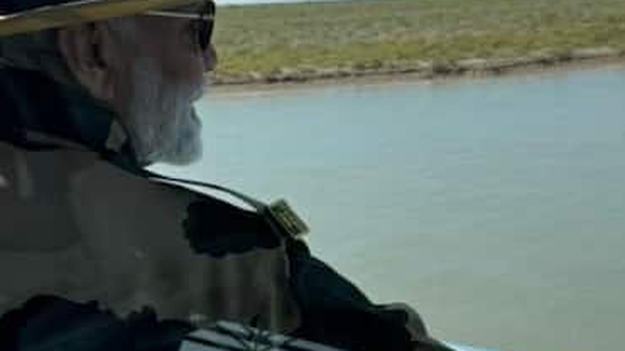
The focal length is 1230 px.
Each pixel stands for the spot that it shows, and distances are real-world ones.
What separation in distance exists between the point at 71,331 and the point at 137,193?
0.38ft

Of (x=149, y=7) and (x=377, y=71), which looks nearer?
(x=149, y=7)

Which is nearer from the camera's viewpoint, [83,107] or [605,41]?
[83,107]

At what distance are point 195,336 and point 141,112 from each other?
21 cm

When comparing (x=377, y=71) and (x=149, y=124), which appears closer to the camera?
(x=149, y=124)

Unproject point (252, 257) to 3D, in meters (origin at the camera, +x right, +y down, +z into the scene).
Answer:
(-0.05, 0.06, 0.93)

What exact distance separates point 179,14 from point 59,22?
0.12 meters

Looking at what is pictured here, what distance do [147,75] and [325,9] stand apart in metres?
78.9

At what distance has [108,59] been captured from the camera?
102 centimetres

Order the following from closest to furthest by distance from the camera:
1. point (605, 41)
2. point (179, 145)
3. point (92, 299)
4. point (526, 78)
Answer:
point (92, 299) < point (179, 145) < point (526, 78) < point (605, 41)

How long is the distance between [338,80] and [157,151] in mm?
25459

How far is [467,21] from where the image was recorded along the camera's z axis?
4913 centimetres

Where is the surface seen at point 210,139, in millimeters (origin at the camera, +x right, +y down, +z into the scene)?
(-1444, -512, 17442)

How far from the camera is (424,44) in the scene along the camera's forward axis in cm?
3298

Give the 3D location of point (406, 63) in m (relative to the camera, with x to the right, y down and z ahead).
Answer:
(2.11, -2.52, 27.69)

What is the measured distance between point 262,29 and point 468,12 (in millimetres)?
11956

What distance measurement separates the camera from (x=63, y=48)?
3.29 ft

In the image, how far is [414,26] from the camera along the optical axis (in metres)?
46.5

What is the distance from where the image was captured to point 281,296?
0.94m

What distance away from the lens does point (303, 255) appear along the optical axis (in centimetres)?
96

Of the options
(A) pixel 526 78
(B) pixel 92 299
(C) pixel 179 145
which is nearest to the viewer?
(B) pixel 92 299

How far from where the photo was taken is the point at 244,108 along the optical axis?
21.8m

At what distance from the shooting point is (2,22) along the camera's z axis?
0.97 m
